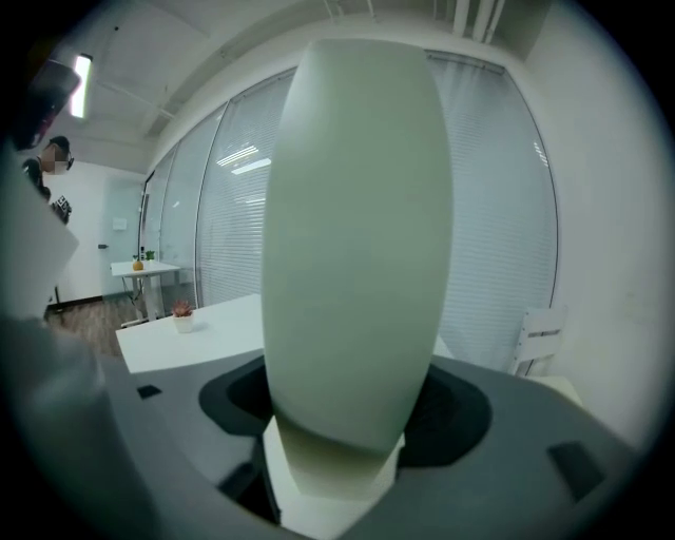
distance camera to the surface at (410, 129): 7.4 cm
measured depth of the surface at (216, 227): 87.4 cm
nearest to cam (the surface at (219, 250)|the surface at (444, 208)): the surface at (444, 208)
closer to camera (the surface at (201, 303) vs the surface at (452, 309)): the surface at (452, 309)
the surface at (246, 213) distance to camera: 78.6 cm
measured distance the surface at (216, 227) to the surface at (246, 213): 29.7 cm
